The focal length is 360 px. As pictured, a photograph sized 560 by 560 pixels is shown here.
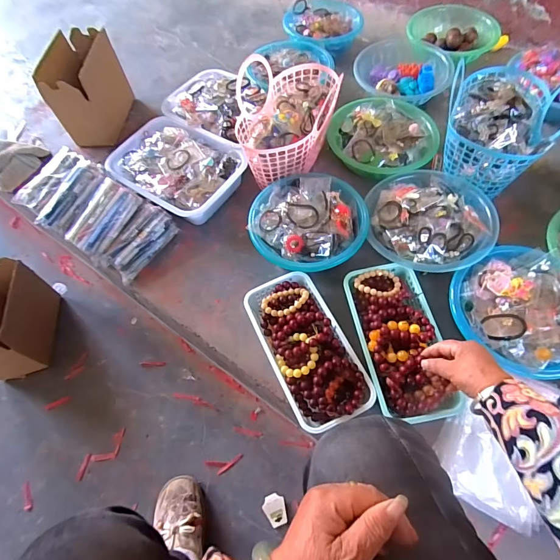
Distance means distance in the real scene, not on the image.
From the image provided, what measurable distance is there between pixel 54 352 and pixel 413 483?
842 millimetres

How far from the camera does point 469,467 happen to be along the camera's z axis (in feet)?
1.662

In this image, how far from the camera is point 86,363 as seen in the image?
0.845 metres

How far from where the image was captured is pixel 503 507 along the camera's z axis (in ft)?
1.640

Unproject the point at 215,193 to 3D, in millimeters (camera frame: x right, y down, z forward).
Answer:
(-134, -182, 757)

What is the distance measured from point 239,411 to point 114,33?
1243 millimetres

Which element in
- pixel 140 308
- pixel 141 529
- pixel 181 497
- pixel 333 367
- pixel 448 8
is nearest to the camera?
pixel 141 529

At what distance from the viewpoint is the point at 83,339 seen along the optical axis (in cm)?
87.2

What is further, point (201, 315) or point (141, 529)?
point (201, 315)

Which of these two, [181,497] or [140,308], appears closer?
[181,497]

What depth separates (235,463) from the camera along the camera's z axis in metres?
0.740

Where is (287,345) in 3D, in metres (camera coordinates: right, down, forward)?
(0.012, 0.110, 0.606)

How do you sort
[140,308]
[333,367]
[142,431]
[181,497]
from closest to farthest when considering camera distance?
[333,367] < [181,497] < [142,431] < [140,308]

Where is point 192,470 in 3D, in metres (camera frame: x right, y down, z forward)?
(-0.180, 0.390, 0.739)

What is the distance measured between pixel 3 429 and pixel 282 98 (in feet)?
3.064

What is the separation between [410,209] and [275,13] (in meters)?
0.987

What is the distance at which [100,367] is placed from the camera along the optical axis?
842 mm

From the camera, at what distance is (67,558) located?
292mm

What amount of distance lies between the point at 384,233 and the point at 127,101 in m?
0.764

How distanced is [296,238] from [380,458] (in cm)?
40.8

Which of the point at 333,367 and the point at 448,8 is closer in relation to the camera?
the point at 333,367

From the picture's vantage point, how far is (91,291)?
3.084 ft

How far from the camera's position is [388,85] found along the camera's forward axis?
36.38 inches
